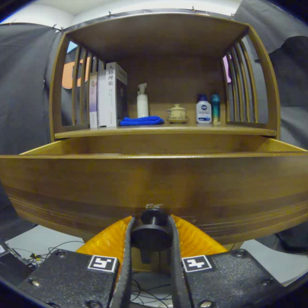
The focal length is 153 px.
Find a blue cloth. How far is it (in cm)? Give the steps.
Location: (141, 121)
Opposite edges: (120, 121), (163, 120)
Apparent size = sqrt((163 - 120)^2 + (121 - 120)^2) = 43 px
Physical size: about 14.4 cm
Distance from the camera = focal length * physical size / apparent size = 153 * 14.4 / 43 = 51.2 cm
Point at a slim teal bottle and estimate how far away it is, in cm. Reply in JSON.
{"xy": [215, 109], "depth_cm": 55.5}
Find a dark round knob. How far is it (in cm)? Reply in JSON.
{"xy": [151, 234], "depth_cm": 10.4}
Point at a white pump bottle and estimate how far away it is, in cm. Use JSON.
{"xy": [142, 101], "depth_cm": 55.5}
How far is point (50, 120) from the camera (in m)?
0.310
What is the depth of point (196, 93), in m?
0.565
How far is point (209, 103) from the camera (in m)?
0.540
